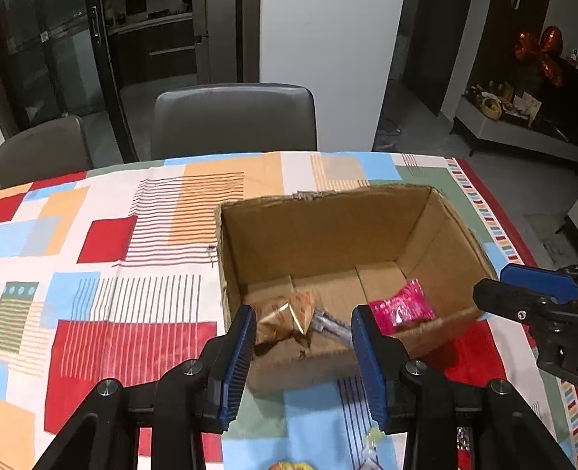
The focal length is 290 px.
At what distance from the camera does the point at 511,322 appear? 33.6 cm
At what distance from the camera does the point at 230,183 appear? 51.2 cm
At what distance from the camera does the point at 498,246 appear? 43.5 cm
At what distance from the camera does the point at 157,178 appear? 52.2 cm
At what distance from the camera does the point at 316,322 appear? 33.0 cm
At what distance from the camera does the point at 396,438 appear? 25.0 cm
